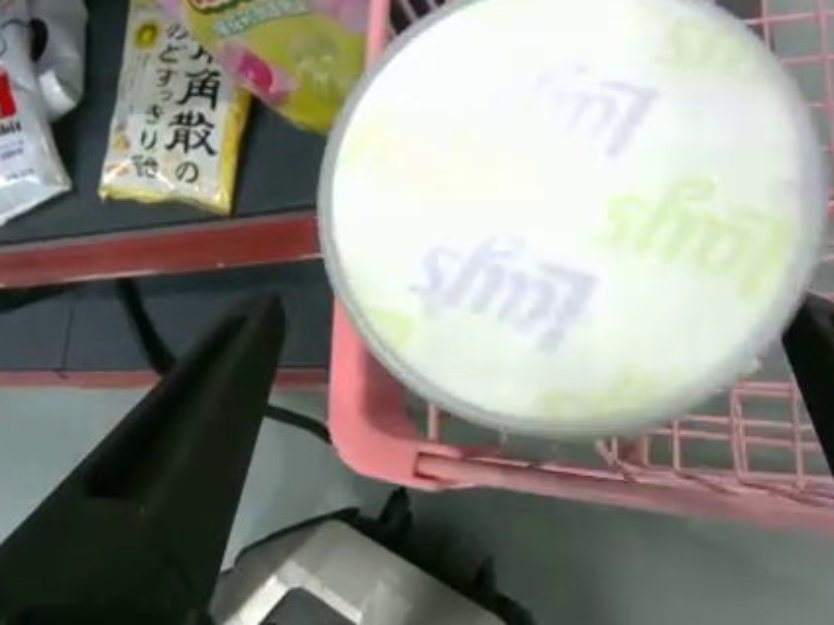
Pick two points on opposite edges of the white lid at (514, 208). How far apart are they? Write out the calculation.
Real span ≈ 6.8 cm
Edges: (319, 208), (825, 208)
Span in the image = 825 - 319 = 506 px
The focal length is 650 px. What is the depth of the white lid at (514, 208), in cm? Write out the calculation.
Distance from the camera = focal length * real span / span in the image = 650 * 6.8 / 506 = 8.7 cm
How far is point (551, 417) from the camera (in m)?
0.08
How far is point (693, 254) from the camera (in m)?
0.08
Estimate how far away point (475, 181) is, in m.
0.09
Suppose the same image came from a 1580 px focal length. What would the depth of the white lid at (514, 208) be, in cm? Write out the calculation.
Distance from the camera = focal length * real span / span in the image = 1580 * 6.8 / 506 = 21.2 cm
